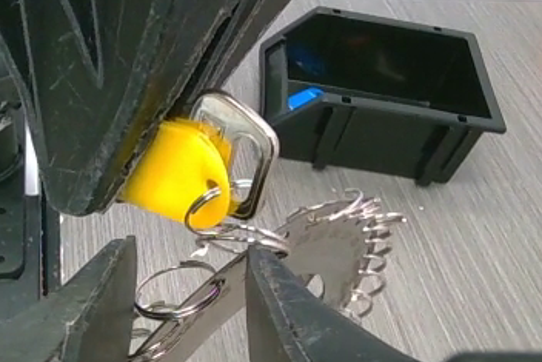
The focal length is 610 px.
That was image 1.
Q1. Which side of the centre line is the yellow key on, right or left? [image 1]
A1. Left

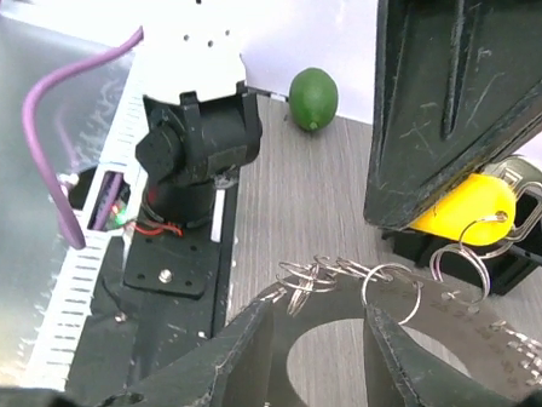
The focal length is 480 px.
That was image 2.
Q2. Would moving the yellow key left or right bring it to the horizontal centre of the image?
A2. Left

